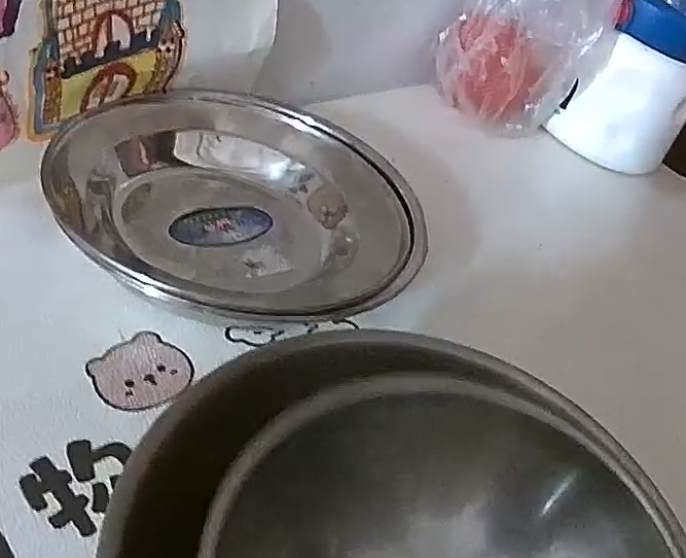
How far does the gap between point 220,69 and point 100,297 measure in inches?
6.22

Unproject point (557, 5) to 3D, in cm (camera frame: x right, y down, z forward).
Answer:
(13.5, -17.5, 44.9)

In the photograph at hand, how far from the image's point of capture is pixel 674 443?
347 millimetres

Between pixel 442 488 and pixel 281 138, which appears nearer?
pixel 442 488

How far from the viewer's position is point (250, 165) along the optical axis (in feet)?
1.232

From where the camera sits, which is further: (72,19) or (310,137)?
(310,137)

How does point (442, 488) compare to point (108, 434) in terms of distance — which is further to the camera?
point (108, 434)

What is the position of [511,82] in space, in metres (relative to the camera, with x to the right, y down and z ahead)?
(0.111, -0.132, 0.489)

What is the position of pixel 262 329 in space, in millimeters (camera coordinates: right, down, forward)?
(-33, 21, 314)

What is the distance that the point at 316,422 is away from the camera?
0.521ft

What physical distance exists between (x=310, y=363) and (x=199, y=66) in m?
0.235

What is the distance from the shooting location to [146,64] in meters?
0.360

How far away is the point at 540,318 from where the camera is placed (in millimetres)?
382

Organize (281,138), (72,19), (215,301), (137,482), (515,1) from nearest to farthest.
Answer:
(137,482)
(215,301)
(72,19)
(281,138)
(515,1)

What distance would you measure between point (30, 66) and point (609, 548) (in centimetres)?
29.3

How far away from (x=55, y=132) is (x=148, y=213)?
6.6 cm

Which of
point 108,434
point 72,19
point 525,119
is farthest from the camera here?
point 525,119

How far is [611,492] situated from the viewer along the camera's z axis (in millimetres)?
181

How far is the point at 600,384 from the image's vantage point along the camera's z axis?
0.360m

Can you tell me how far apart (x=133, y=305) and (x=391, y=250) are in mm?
111

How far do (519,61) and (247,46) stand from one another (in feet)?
0.594

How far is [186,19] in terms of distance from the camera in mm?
367

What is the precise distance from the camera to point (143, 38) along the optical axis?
353 millimetres
